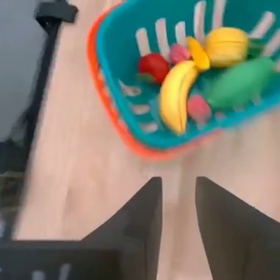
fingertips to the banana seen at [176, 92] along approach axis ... 0.205 metres
